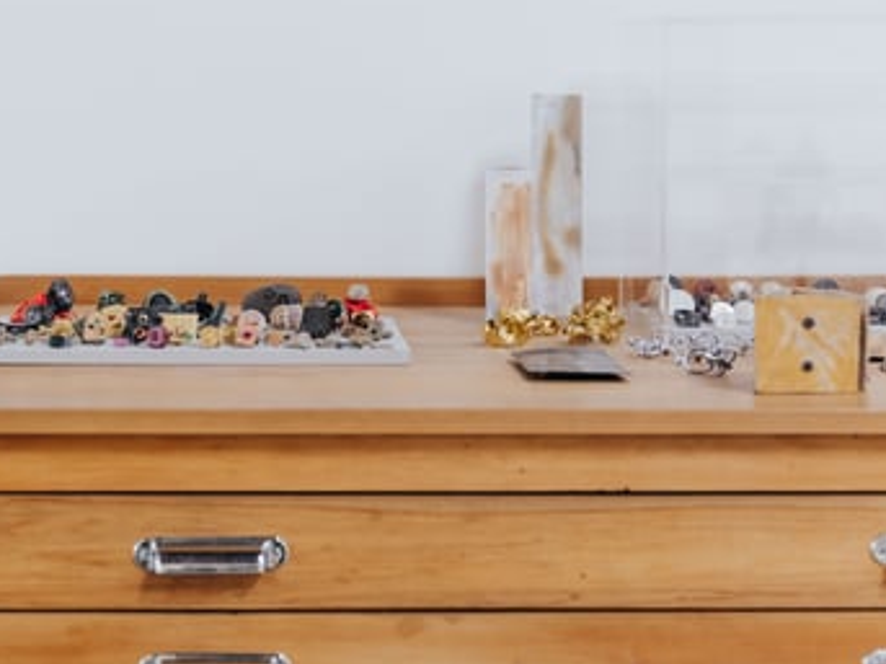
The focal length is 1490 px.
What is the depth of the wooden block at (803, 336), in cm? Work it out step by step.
Endpoints: (753, 342), (867, 342)
True size ≈ 10.9 cm
Size in pixels = 867 - 753 = 114 px
Depth = focal length * true size / size in pixels = 1490 * 10.9 / 114 = 142.5 cm
